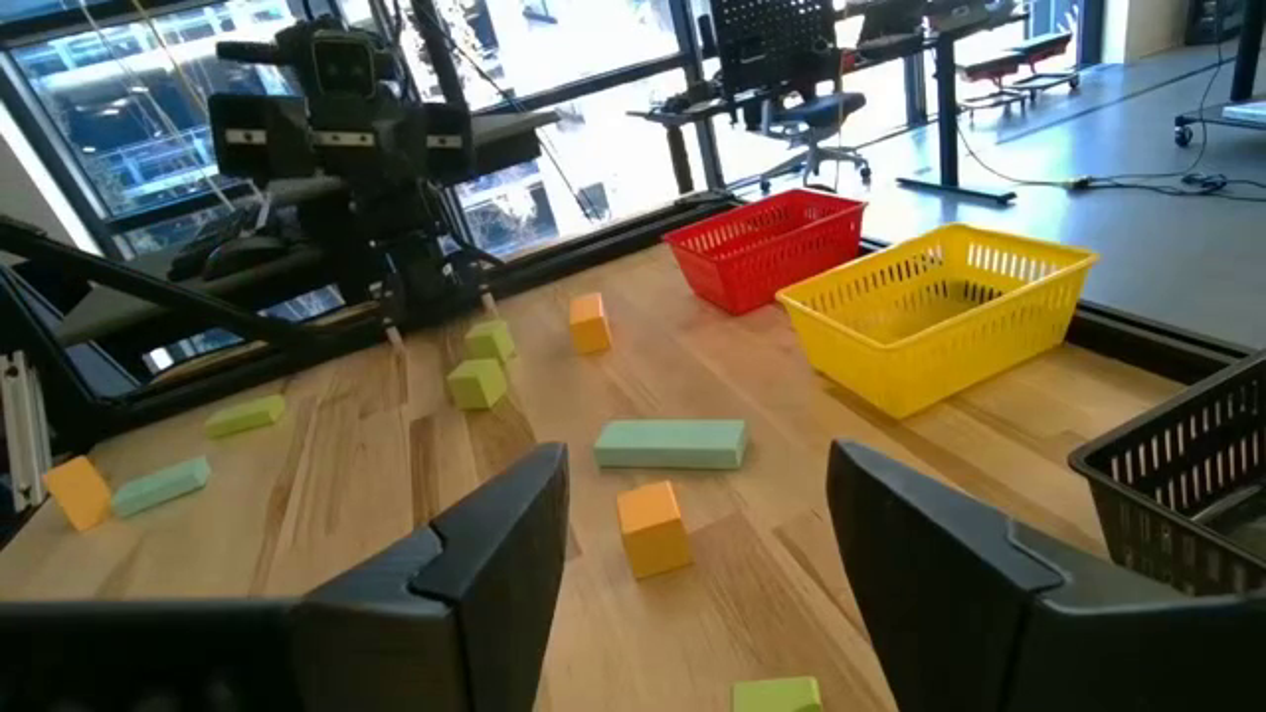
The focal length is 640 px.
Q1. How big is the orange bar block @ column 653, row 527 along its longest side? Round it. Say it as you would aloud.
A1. Four centimetres.

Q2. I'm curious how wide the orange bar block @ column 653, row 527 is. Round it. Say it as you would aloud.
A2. Three centimetres.

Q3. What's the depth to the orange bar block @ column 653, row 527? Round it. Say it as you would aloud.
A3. Twenty-nine centimetres.

